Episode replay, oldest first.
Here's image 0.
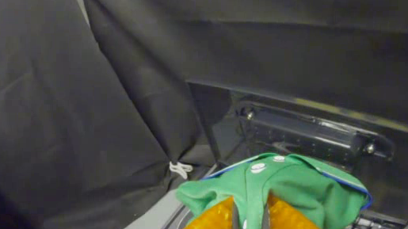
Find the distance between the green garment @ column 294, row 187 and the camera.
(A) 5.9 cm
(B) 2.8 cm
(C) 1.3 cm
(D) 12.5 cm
D
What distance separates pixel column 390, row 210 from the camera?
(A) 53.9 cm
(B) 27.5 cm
B
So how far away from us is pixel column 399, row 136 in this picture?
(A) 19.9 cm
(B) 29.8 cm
A
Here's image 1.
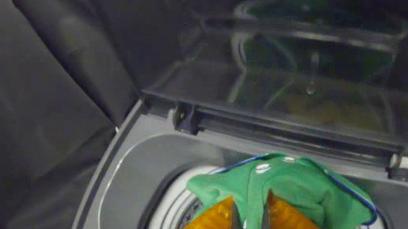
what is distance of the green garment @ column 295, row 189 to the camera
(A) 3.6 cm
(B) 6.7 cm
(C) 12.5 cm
C
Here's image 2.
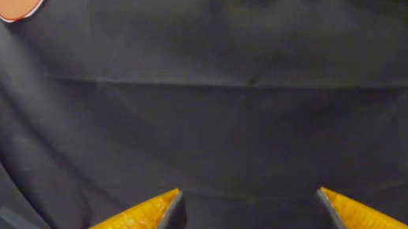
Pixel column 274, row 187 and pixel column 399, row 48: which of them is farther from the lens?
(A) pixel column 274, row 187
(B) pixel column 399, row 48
A
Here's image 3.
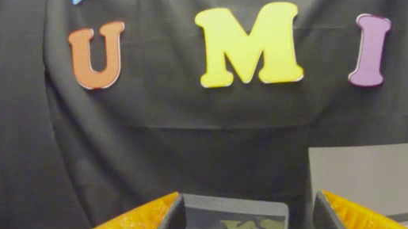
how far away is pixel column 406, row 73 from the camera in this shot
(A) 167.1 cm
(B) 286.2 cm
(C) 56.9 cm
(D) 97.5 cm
C
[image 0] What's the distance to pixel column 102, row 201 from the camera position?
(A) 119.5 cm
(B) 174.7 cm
A
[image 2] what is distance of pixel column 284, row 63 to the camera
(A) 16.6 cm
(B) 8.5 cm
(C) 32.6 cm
C
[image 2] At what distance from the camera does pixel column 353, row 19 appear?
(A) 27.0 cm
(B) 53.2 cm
A
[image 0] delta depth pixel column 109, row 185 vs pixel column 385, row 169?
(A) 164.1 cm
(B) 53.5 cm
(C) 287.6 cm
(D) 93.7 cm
D
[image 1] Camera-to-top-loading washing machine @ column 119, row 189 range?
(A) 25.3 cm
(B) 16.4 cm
A
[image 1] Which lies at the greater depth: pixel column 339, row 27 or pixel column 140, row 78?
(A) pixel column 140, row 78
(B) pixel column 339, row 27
A
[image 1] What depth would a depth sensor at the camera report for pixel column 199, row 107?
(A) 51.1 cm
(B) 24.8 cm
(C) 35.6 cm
B
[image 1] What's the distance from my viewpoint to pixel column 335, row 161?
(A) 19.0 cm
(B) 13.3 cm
A
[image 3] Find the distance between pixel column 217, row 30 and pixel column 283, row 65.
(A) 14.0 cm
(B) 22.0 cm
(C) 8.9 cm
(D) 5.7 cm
B
